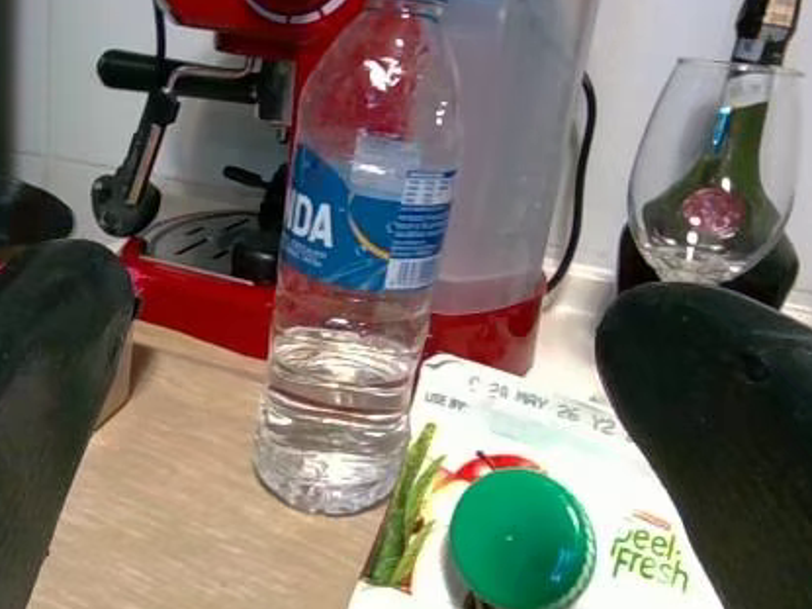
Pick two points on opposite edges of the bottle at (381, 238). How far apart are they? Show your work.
Real span: about 6.0 cm
Edges: (284, 225), (442, 246)
Span in the image = sqrt((442 - 284)^2 + (246 - 225)^2) = 159 px
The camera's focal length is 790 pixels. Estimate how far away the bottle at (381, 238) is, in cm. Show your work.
Distance from the camera = focal length * real span / span in the image = 790 * 6.0 / 159 = 29.8 cm
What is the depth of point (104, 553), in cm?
27.9
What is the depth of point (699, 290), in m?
0.09
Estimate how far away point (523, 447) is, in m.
0.18
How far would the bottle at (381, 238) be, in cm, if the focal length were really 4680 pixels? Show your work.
Distance from the camera = focal length * real span / span in the image = 4680 * 6.0 / 159 = 176.6 cm
